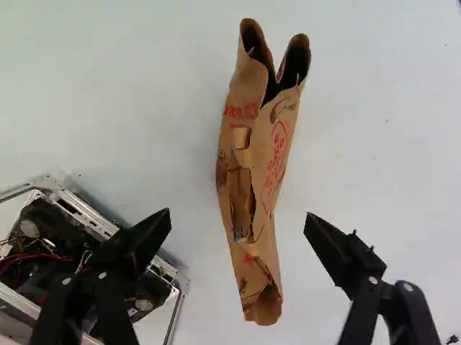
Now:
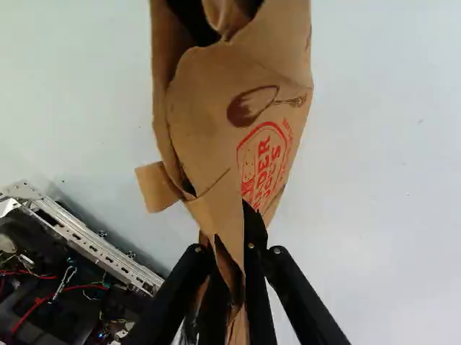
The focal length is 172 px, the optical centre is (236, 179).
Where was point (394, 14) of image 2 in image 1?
[361, 34]
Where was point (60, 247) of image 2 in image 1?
[79, 233]
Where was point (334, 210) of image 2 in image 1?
[318, 198]
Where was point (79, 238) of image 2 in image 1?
[95, 225]
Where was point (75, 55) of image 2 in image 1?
[97, 65]
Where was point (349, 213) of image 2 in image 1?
[331, 201]
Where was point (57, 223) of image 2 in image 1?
[76, 212]
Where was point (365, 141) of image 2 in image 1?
[341, 138]
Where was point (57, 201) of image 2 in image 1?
[73, 192]
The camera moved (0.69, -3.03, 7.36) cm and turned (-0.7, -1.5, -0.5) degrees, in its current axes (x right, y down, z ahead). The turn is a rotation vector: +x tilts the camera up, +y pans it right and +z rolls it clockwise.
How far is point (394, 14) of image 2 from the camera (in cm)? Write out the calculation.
Match in image 1: (361, 34)
Lens distortion: too large to triangulate
Depth ≈ 31.3 cm
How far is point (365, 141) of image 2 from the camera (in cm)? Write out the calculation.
Match in image 1: (341, 138)
Lens distortion: small
Corrected for the turn = (341, 138) rotated by (0.7, 1.5, 0.5) degrees = (348, 136)
Parallax in x = 348 − 365 = -17 px
Pixels from centre = 348 − 236 = 112 px
Depth = (focal length × move right − pixels from centre × move ahead) / parallax = (172 × 0.69 − 112 × 7.36) / (-17) = (118.68 − 824.32) / (-17) = -705.64 / (-17) = 41.5 cm
